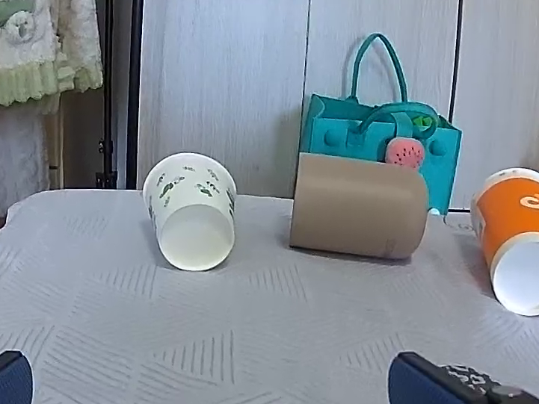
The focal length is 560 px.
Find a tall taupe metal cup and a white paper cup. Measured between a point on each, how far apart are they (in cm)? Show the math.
Tall taupe metal cup: at (365, 208), depth ≈ 41.4 cm
White paper cup: at (187, 188), depth ≈ 39.6 cm
Gap in the image plane ≈ 13.6 cm
Depth gap = 41.4 − 39.6 = 1.8 cm
Straight-line distance = √(gap in the image plane² + depth gap²) = √(13.6² + 1.8²) = 13.7 cm
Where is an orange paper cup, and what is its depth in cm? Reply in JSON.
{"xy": [519, 205], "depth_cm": 38.5}
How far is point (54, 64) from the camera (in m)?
0.818
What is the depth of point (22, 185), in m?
1.132
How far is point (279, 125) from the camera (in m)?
1.154
